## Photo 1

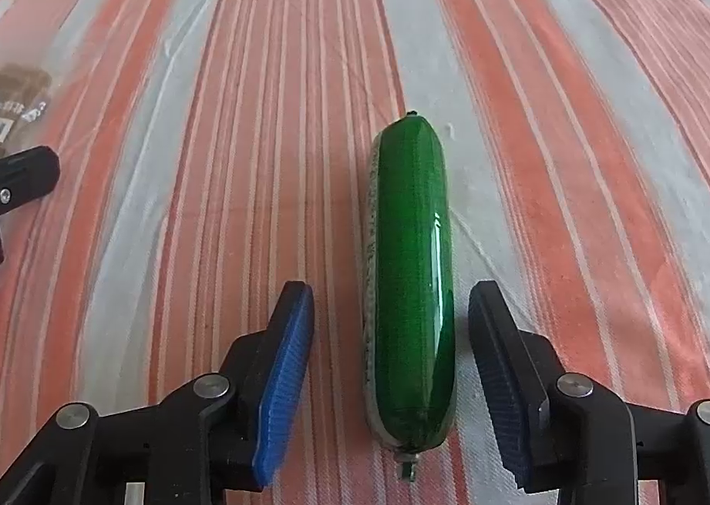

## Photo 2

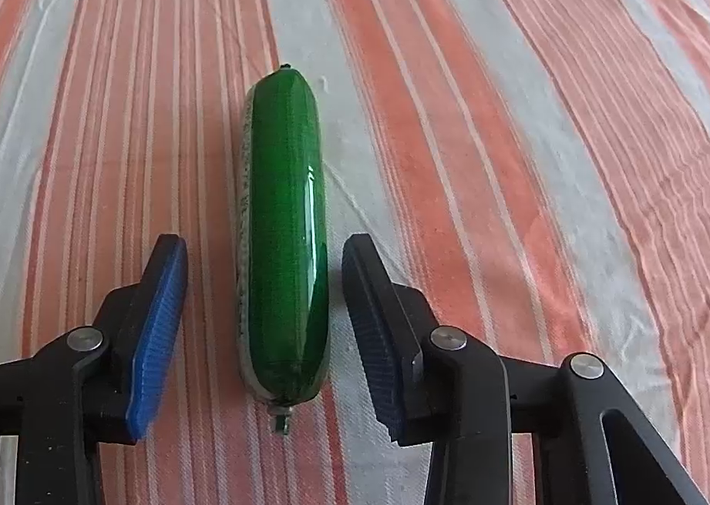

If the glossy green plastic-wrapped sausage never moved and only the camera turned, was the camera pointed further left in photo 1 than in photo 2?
yes
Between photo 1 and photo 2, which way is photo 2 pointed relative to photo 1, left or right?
right
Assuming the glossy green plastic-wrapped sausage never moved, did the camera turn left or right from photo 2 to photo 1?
left
